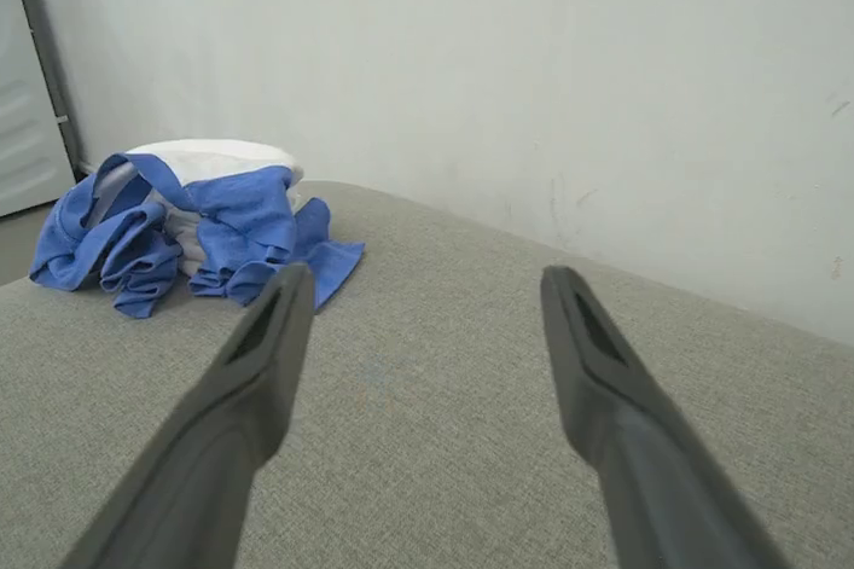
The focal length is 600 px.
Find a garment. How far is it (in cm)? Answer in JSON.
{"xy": [109, 241], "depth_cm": 41.1}
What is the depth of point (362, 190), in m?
0.641
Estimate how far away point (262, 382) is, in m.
0.084
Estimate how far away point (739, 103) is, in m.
0.480
